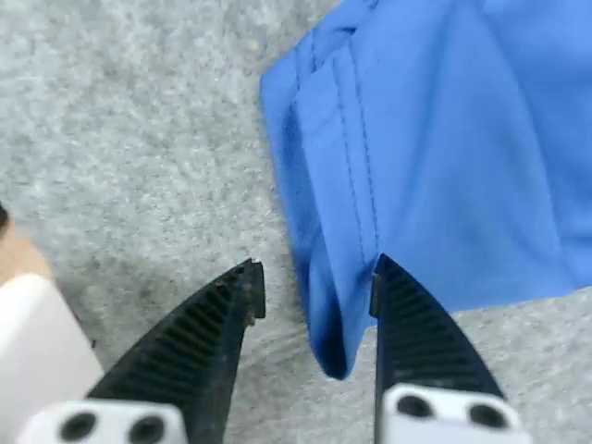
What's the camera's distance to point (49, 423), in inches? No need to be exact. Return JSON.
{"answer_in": 3}
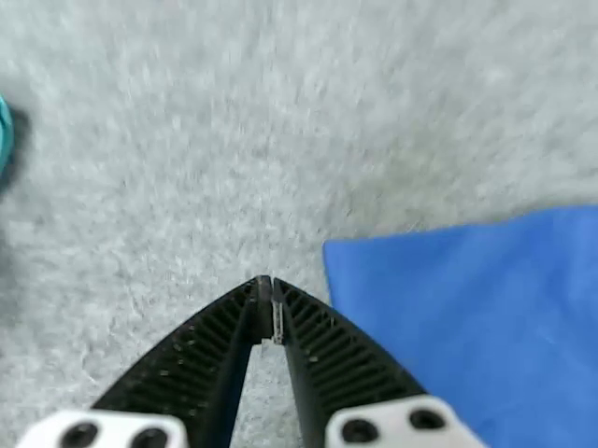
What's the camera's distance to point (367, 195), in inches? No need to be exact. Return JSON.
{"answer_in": 10}
